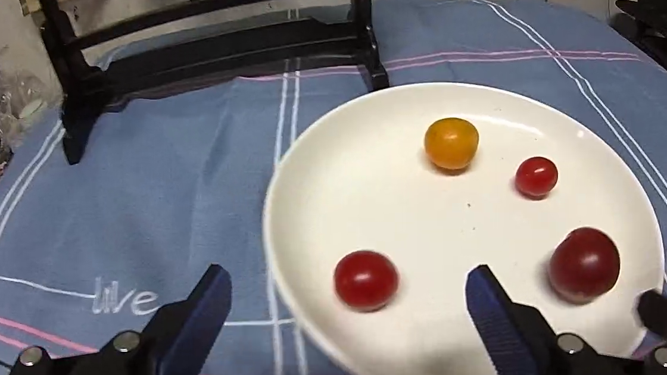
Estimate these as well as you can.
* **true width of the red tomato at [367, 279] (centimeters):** 3
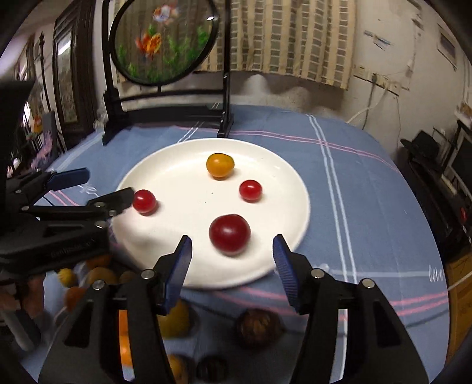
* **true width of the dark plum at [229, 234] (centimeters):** 4
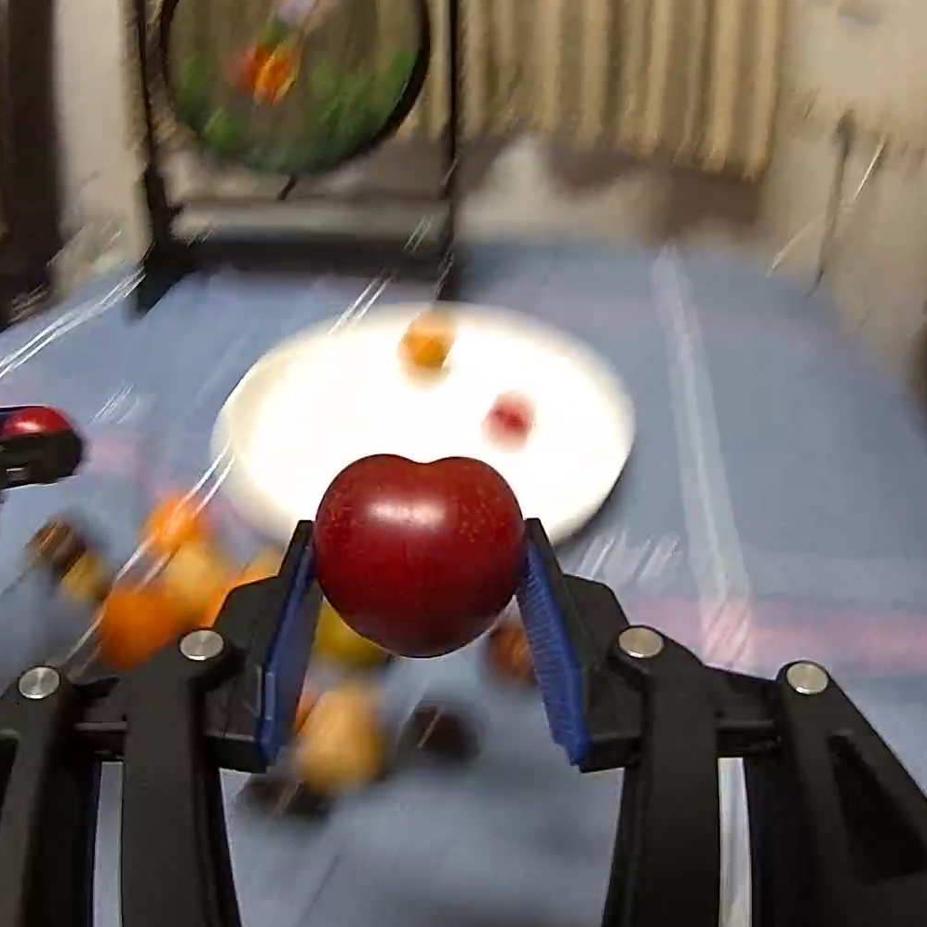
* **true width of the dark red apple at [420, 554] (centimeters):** 4
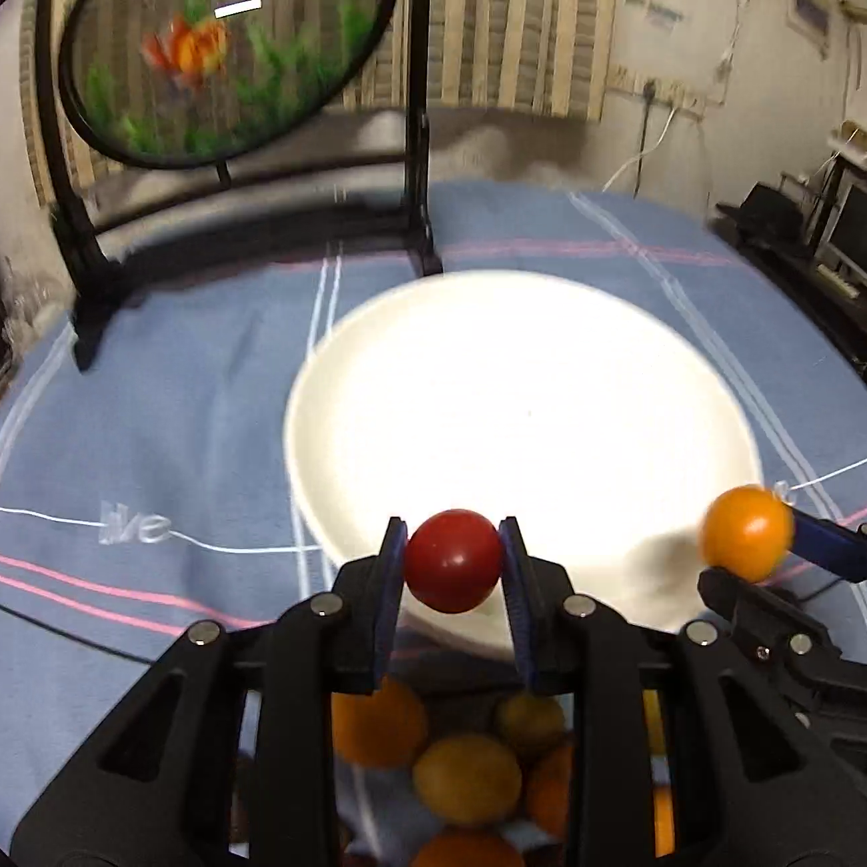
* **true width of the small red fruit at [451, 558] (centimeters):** 3
